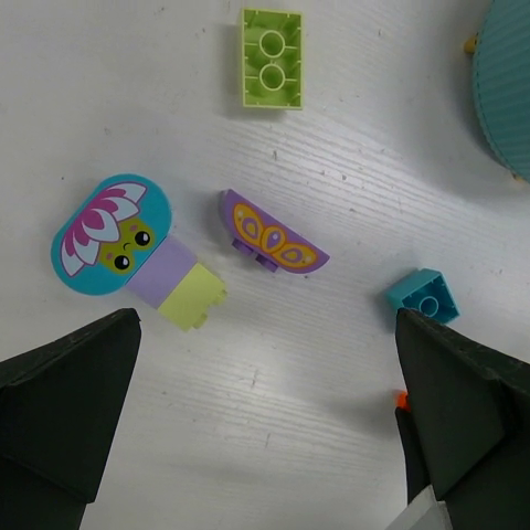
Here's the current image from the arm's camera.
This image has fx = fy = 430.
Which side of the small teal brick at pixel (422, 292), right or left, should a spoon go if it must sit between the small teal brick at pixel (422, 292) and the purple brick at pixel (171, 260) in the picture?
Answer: left
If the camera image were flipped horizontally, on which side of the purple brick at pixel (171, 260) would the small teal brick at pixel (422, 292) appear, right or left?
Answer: left
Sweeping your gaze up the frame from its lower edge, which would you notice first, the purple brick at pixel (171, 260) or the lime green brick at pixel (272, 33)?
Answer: the purple brick
